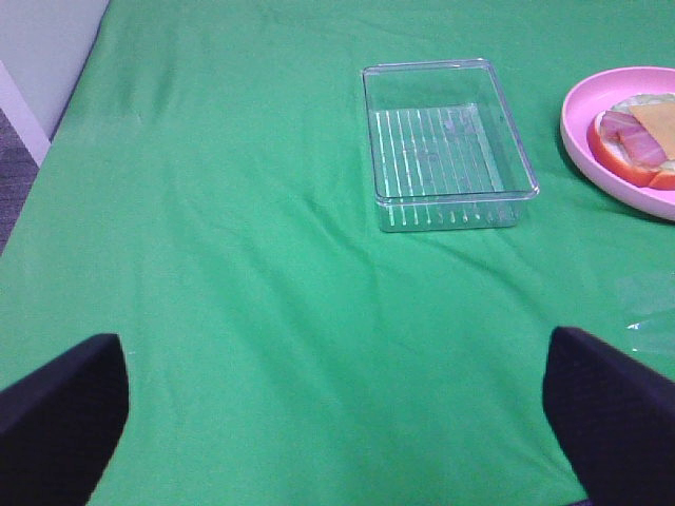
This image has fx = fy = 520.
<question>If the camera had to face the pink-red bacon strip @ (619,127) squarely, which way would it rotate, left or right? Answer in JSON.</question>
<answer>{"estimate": "right"}</answer>
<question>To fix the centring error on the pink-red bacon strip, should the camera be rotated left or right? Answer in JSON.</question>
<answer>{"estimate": "right"}</answer>
